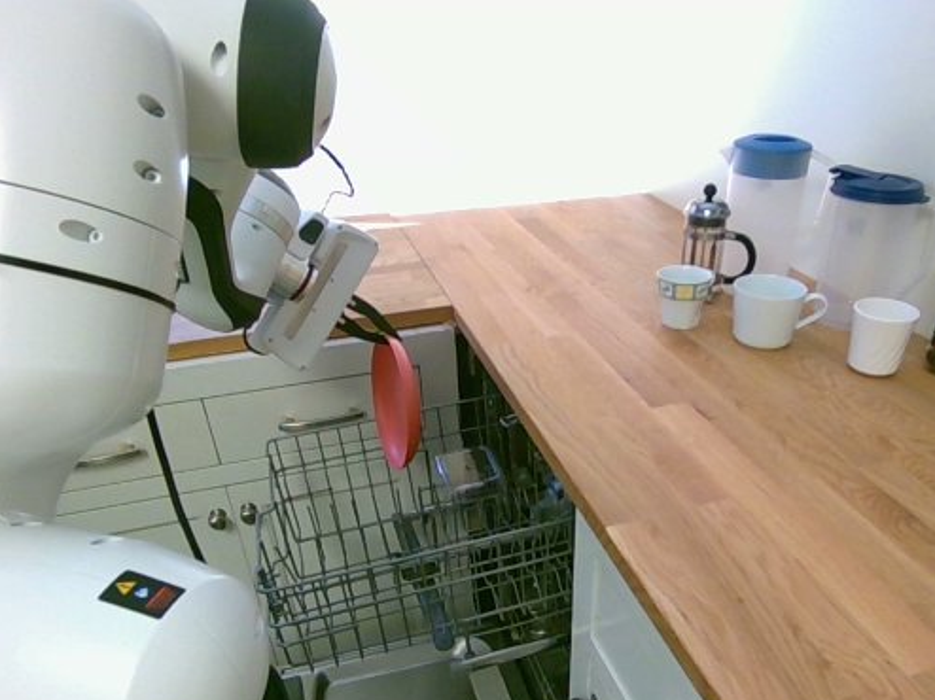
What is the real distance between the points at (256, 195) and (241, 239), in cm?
5.0
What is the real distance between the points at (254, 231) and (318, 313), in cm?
19.7
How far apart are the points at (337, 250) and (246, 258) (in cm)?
19.7
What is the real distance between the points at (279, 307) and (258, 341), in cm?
5.2
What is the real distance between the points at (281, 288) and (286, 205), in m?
0.135
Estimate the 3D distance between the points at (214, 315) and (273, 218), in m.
0.120
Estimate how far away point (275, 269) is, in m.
0.789
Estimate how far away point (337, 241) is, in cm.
93.3
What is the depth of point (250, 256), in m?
0.758
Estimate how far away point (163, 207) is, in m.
0.601
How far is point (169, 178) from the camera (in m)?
0.585
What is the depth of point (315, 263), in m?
0.924
